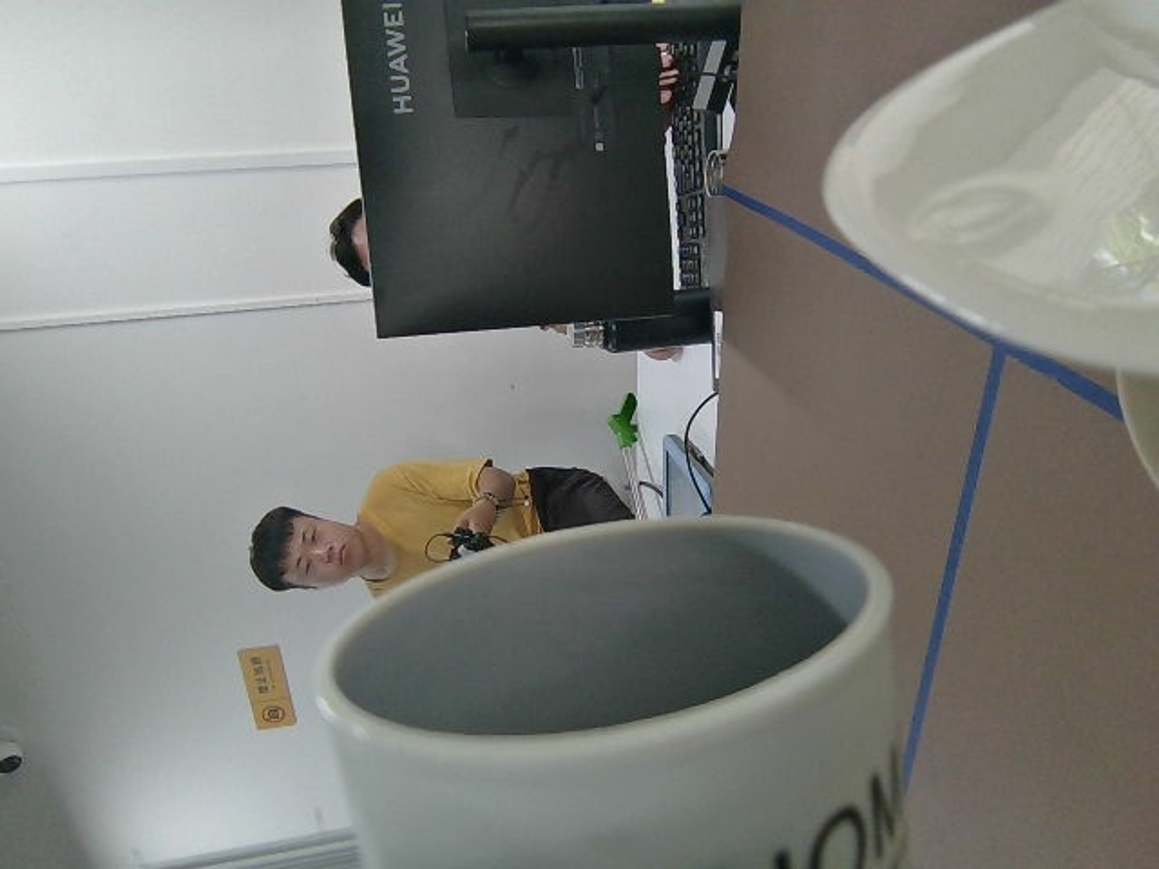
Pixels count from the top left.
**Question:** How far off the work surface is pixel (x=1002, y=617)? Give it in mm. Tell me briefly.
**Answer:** It's 0 mm up.

